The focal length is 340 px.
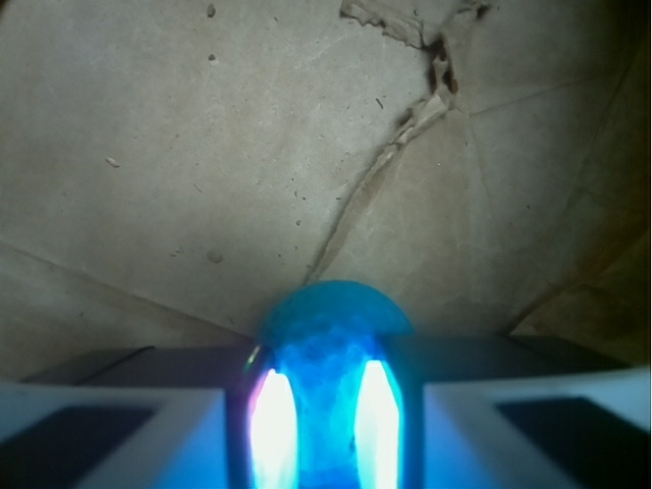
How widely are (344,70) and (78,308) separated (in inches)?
3.44

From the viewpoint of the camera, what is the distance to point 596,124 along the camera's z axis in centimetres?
8.6

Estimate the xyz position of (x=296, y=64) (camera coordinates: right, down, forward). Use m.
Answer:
(-0.003, -0.044, 0.079)

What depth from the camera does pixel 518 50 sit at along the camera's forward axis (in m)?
0.078

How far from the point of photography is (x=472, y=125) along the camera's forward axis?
84mm

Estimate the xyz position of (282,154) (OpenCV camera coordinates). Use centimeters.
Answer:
(-0.7, -2.3, 8.2)

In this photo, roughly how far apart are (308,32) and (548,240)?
84 mm

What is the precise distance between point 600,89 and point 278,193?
0.305 feet

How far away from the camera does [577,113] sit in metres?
0.085

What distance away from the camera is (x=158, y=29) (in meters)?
0.072

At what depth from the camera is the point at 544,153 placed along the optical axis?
3.44 inches

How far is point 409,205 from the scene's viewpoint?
8.7 centimetres

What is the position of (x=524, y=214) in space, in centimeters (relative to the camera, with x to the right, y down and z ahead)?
(5.9, -1.0, 9.0)

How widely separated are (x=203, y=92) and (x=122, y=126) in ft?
0.066

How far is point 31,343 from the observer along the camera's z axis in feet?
0.258

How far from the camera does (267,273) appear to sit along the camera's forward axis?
86mm
